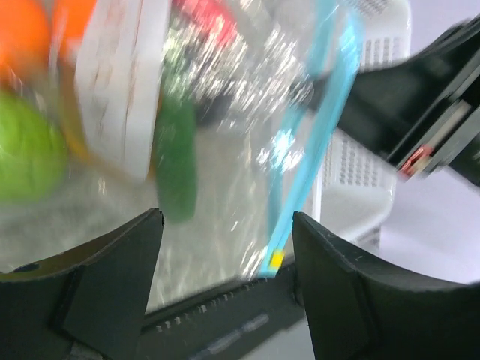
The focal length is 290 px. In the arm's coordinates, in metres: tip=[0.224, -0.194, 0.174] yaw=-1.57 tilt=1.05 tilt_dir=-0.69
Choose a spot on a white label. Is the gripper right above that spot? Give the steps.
White label: at (121, 54)
Spot straight below the gripper: (97, 181)
Error right in the image ~ -0.031 m (measured in the arm's xy plane; from this camera angle, the point appears right of the landing spot)
Error up in the image ~ 0.081 m
Image right, in the arm's axes = (cos(yaw), sin(yaw)) = (cos(-1.57), sin(-1.57)) = (0.001, -1.000)
Image up, in the arm's axes = (-sin(yaw), cos(yaw)) = (1.000, 0.001)
Move = error right * image right + error up * image up = -0.031 * (0.001, -1.000) + 0.081 * (1.000, 0.001) = (0.081, 0.031) m
New position = tip + move = (0.224, -0.194) + (0.081, 0.031) = (0.305, -0.163) m
Distance to move = sqrt(0.081**2 + 0.031**2) = 0.087 m
Lined up (within 0.02 m)? 0.087 >= 0.02, so no
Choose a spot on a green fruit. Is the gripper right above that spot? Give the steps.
Green fruit: at (34, 154)
Spot straight below the gripper: (97, 181)
Error right in the image ~ -0.060 m
Error up in the image ~ 0.030 m
Image right, in the arm's axes = (cos(yaw), sin(yaw)) = (cos(-1.57), sin(-1.57)) = (0.001, -1.000)
Image up, in the arm's axes = (-sin(yaw), cos(yaw)) = (1.000, 0.001)
Move = error right * image right + error up * image up = -0.060 * (0.001, -1.000) + 0.030 * (1.000, 0.001) = (0.030, 0.060) m
New position = tip + move = (0.224, -0.194) + (0.030, 0.060) = (0.254, -0.134) m
Distance to move = sqrt(0.030**2 + 0.060**2) = 0.067 m
Lined up (within 0.02 m)? 0.067 >= 0.02, so no
